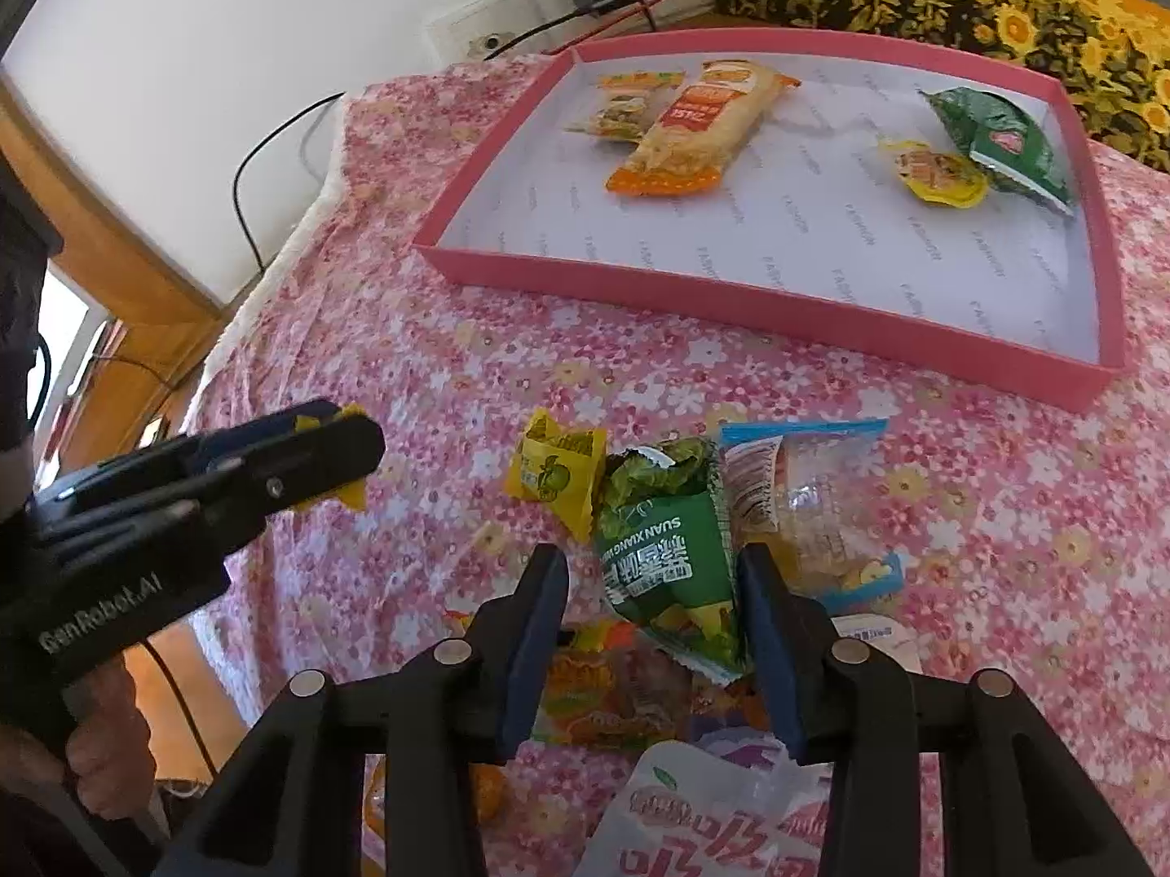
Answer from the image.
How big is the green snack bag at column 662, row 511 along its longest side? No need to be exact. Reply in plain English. Around 5 cm, longest side.
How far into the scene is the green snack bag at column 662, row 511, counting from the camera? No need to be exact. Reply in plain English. Maybe 11 cm.
